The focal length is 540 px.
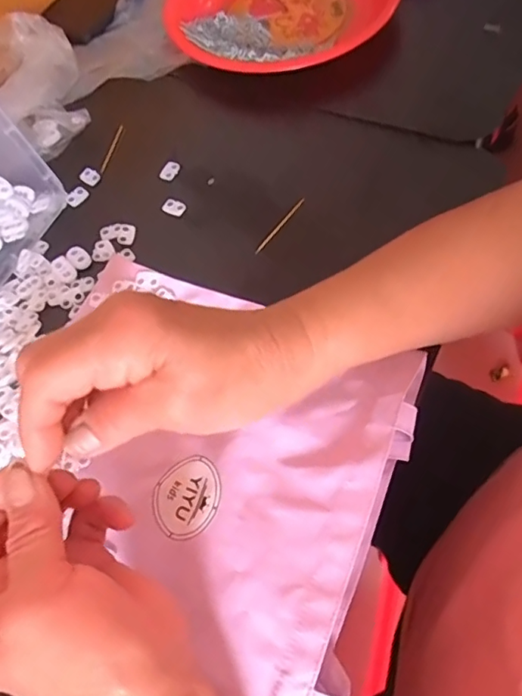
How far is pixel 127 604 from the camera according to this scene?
22.9 cm

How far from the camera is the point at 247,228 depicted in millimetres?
422

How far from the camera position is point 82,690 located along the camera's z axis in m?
0.208

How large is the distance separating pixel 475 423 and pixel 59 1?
63.8cm

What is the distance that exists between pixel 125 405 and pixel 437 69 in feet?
1.990

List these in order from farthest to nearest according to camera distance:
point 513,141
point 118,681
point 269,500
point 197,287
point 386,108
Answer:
point 513,141 > point 386,108 > point 197,287 > point 269,500 > point 118,681

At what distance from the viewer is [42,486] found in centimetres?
24.6

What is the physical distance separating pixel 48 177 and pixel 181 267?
5.35 inches

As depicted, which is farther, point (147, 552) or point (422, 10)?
point (422, 10)

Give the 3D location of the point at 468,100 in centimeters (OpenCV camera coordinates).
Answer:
(25.7, -30.5, 65.1)

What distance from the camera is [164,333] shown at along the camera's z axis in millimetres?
215

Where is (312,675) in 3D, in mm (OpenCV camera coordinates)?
(24, 155, 257)

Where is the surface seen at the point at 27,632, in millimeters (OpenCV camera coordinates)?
(-89, 108, 209)

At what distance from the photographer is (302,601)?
0.274 m

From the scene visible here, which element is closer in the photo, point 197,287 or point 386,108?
point 197,287

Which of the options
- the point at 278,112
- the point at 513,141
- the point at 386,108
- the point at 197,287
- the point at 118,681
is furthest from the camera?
the point at 513,141

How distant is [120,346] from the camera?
214 mm

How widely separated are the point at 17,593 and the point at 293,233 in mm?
299

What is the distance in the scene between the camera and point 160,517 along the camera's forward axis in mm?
321

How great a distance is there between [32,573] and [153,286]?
226 mm

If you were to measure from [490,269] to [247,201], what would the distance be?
212 mm

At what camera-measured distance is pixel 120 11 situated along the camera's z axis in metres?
0.571

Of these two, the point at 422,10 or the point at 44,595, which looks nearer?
the point at 44,595
